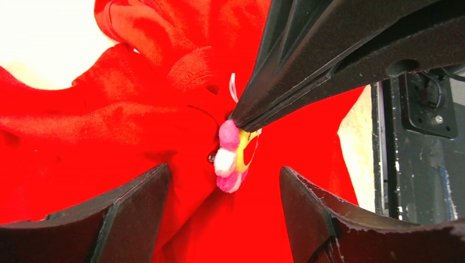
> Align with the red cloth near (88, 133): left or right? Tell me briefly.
For the red cloth, it's left.
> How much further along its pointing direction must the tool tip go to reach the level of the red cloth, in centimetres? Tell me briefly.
About 1.2 cm.
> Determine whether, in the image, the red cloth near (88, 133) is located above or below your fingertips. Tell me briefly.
In the image, the red cloth near (88, 133) is above the fingertips.
